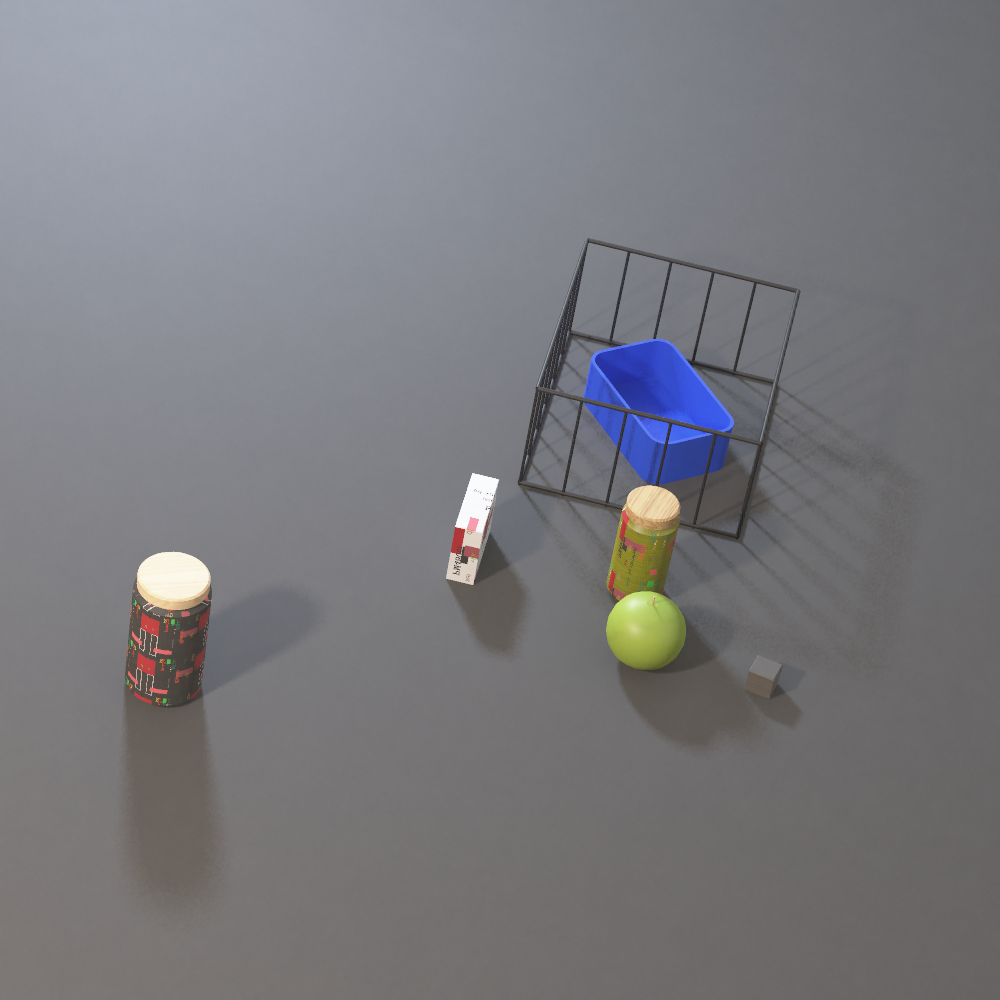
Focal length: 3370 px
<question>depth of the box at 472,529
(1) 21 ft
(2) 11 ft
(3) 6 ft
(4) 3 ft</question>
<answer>(2)</answer>
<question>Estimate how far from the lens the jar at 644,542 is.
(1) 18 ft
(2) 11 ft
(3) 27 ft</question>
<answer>(2)</answer>
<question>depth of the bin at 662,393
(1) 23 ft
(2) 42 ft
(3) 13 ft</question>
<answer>(3)</answer>
